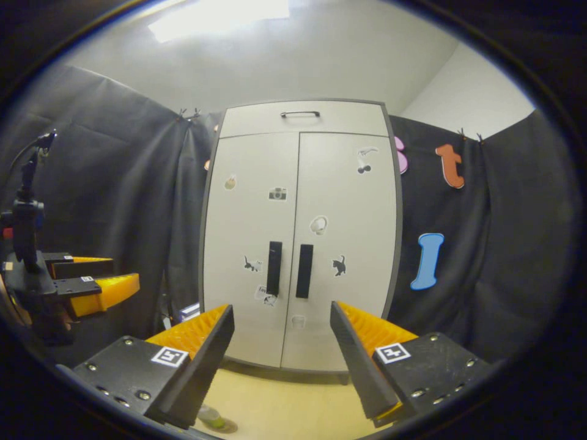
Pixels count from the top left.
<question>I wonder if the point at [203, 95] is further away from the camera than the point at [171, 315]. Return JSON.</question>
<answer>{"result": true}</answer>
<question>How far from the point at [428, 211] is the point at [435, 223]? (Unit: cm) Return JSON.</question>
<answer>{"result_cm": 8.2}</answer>
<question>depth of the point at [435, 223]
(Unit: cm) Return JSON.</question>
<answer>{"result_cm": 78.5}</answer>
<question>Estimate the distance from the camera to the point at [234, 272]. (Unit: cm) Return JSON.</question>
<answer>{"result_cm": 49.5}</answer>
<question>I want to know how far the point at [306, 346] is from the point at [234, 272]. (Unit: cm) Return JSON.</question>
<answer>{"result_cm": 32.0}</answer>
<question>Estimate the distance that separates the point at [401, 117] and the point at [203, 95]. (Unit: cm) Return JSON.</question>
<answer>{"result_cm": 202.9}</answer>
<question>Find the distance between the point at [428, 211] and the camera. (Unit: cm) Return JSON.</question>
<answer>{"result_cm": 79.0}</answer>
